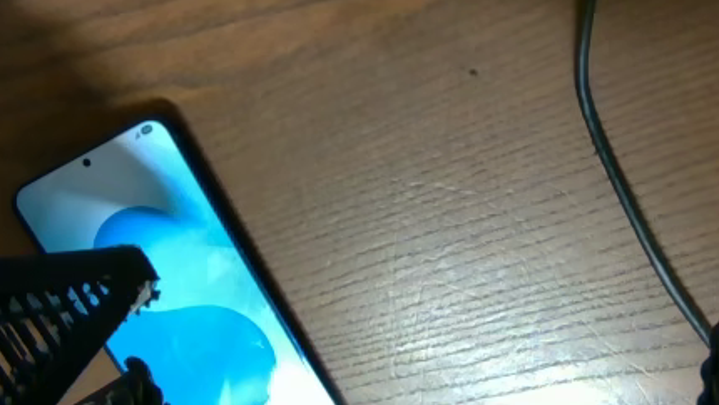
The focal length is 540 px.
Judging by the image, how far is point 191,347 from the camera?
0.240m

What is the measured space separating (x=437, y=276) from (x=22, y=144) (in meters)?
0.184

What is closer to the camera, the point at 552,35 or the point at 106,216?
the point at 552,35

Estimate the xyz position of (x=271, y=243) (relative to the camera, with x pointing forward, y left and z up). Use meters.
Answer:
(0.229, 0.036, -0.017)

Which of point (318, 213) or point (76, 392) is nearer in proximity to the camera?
point (318, 213)

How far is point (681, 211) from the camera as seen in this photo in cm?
18.9

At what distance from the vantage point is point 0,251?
0.854 feet

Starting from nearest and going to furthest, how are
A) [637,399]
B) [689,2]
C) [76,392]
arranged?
[689,2] < [637,399] < [76,392]

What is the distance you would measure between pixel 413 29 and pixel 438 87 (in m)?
0.023

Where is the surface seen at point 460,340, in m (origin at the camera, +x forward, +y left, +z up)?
(0.221, -0.042, -0.057)

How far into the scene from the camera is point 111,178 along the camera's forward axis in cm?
23.0

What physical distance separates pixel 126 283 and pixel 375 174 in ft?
0.313

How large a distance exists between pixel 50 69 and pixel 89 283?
0.102 meters

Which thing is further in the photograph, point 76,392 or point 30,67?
point 76,392

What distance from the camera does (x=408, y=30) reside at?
0.647 ft

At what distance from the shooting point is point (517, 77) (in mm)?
192

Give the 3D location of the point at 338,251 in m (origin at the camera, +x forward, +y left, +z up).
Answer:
(0.224, 0.008, -0.020)

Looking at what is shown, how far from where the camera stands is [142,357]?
247 millimetres

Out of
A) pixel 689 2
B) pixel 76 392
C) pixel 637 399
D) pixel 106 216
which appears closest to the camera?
pixel 689 2

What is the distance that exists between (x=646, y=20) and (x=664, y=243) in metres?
0.081

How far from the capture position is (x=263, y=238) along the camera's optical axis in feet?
0.754

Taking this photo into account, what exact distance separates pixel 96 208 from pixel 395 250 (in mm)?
124

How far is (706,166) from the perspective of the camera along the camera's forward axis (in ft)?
0.602
